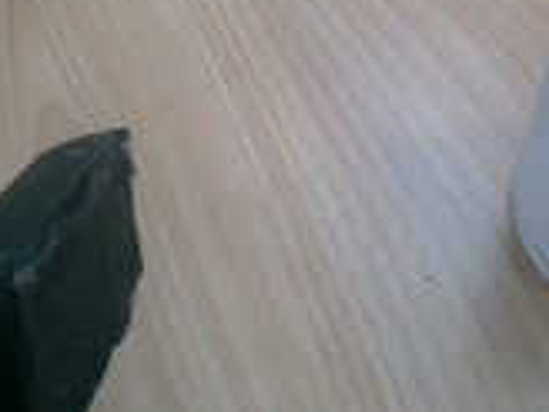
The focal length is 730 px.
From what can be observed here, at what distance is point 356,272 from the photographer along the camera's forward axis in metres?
0.194

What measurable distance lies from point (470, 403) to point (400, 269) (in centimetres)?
3.7

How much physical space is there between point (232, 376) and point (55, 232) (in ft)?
0.387

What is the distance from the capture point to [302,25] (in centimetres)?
23.3

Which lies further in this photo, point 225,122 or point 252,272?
point 225,122

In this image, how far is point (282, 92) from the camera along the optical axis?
22.2 centimetres

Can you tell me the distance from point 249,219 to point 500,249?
2.70 inches

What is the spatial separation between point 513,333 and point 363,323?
0.037m

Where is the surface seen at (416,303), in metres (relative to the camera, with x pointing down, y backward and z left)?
(0.025, -0.188, -0.037)

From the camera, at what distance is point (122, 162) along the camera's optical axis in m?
0.099

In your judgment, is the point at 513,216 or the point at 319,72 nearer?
the point at 513,216

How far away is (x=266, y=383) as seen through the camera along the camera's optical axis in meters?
0.185

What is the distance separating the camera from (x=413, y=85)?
216 mm

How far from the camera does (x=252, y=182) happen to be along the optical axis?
0.210m

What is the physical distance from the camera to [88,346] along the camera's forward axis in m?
0.086

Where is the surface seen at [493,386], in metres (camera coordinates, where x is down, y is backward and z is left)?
(0.043, -0.176, -0.053)

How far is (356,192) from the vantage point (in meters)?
0.204

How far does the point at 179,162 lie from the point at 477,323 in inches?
3.76

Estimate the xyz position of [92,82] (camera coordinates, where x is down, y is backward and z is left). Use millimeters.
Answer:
(-40, -235, 58)

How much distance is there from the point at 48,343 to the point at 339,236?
0.131 meters
